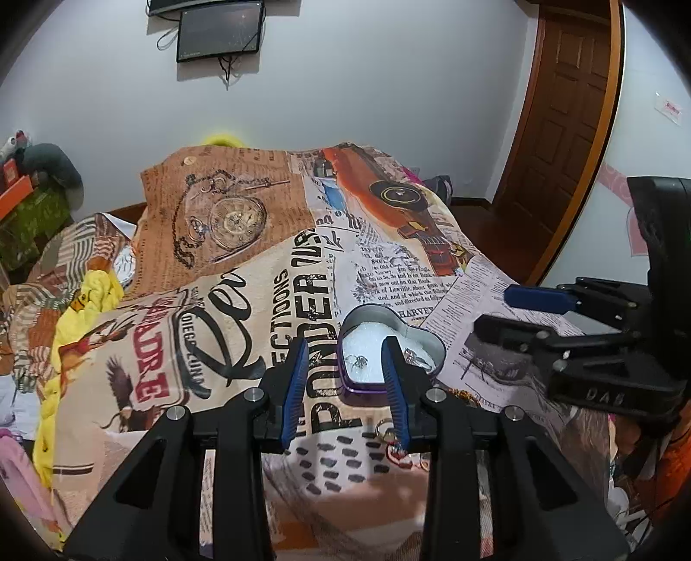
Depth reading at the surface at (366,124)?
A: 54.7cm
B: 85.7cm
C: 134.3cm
C

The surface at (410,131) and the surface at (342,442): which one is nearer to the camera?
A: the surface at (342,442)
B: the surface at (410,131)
A

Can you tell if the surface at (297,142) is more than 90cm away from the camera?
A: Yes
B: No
A

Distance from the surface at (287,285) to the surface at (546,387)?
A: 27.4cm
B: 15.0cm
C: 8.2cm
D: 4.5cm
A

